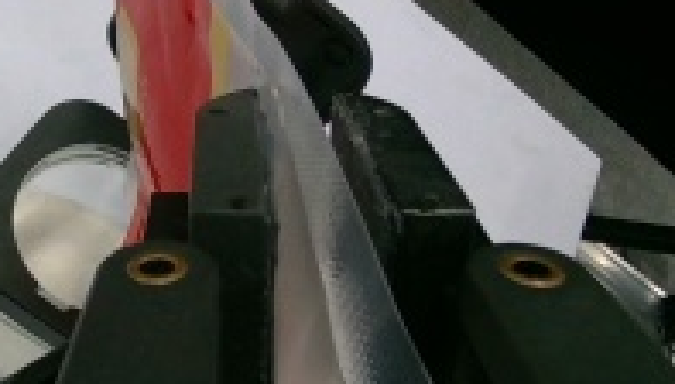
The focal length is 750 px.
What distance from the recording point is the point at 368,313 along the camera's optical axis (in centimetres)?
8.2

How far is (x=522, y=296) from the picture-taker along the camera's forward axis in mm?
74

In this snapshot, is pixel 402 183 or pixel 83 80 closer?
pixel 402 183

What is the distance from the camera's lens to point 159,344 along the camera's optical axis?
64 mm

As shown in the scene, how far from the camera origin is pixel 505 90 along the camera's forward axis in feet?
1.61

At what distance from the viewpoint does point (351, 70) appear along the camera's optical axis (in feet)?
0.68

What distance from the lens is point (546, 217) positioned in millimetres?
461

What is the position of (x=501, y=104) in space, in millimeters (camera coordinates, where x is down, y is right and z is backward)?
(-55, 101, -483)

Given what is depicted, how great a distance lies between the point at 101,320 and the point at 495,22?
1.38 metres

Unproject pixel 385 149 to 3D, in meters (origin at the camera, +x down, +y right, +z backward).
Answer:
(-0.005, 0.006, -0.095)

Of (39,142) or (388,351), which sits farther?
(39,142)

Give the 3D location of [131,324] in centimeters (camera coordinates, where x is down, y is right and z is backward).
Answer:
(1.2, -1.9, -6.6)

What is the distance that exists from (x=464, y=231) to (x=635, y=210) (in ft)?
5.45

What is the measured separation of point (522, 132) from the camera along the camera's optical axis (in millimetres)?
482

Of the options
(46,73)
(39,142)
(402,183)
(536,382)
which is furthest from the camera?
(46,73)

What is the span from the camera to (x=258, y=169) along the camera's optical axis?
88mm

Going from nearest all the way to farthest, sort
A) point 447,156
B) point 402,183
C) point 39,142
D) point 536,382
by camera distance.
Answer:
point 536,382
point 402,183
point 39,142
point 447,156

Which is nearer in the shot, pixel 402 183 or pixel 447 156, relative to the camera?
pixel 402 183

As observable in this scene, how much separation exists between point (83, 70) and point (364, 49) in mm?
185

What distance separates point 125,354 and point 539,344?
36mm

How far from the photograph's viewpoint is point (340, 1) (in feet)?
1.47

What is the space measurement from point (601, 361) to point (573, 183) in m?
0.44

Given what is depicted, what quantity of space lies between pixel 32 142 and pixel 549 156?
0.35 meters
